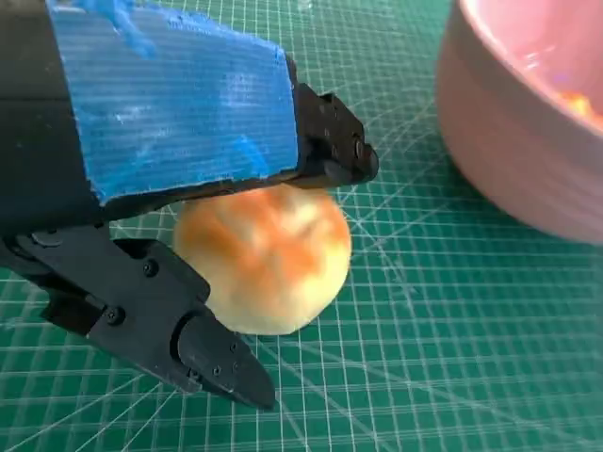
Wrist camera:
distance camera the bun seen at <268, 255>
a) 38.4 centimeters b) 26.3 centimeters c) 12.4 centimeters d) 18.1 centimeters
c)
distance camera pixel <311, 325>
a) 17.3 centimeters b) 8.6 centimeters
a)
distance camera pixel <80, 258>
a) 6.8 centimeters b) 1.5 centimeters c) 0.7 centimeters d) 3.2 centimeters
a)
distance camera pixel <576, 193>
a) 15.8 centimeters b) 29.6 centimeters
a)
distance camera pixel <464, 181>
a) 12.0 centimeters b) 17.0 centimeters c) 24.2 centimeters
c)
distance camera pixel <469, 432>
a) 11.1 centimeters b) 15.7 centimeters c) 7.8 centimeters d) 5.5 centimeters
b)
